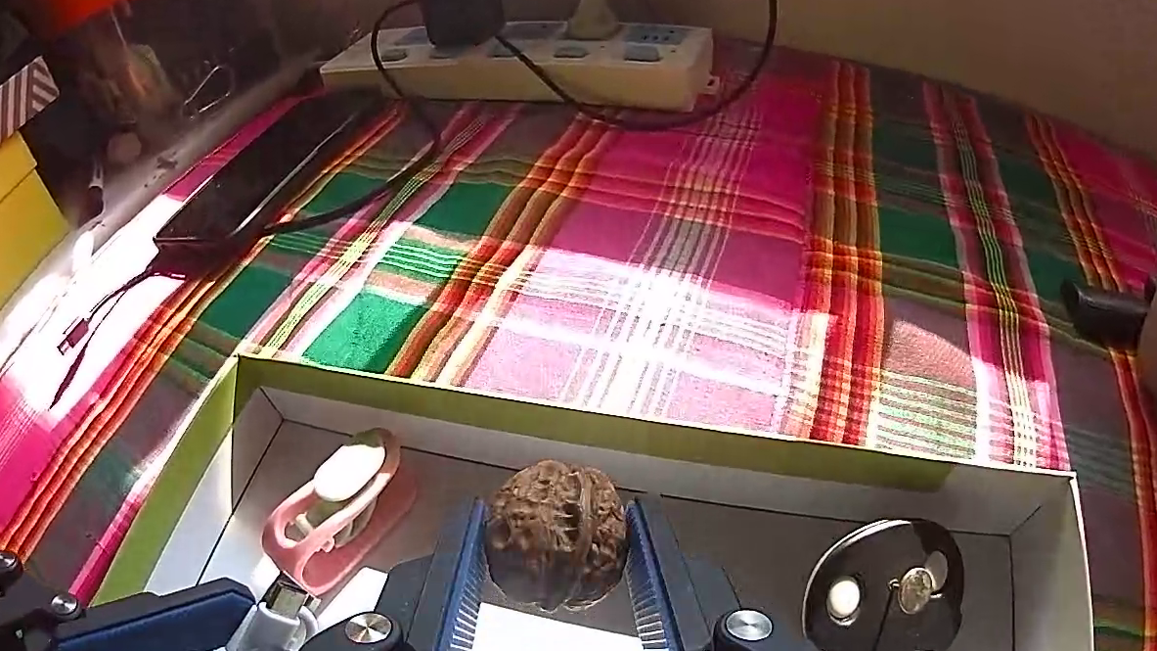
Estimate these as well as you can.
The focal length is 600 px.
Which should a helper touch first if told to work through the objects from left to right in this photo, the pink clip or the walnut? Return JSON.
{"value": "the pink clip"}
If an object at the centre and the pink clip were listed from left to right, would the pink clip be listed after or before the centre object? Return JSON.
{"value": "before"}
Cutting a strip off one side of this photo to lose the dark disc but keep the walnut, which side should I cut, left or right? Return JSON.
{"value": "right"}
